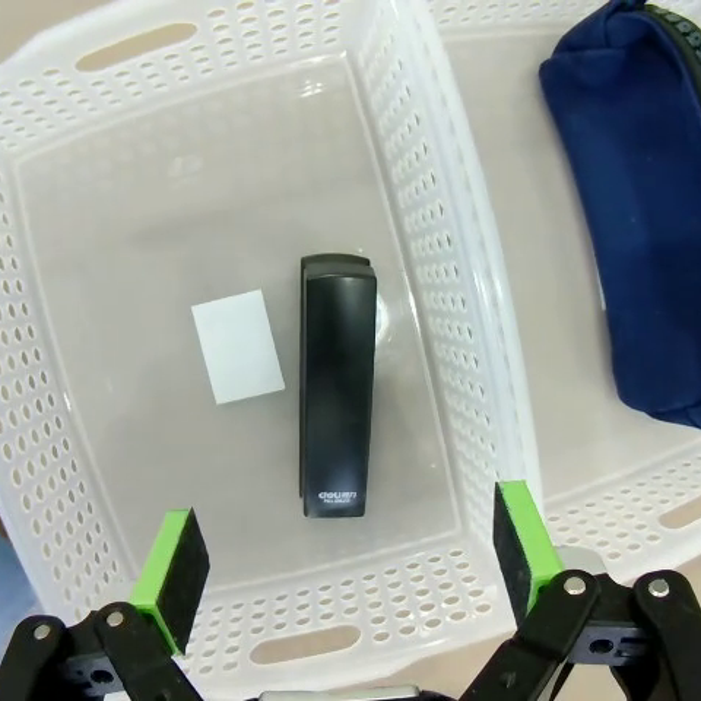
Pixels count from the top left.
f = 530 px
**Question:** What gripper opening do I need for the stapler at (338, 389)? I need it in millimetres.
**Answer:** 30

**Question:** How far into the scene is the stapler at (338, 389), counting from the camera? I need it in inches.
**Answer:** 8.5

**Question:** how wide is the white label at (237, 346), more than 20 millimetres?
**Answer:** Yes.

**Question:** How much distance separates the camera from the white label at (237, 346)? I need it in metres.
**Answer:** 0.256

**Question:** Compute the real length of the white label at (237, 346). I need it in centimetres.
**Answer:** 5.0

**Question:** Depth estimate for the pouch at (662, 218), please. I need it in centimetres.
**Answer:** 20.1

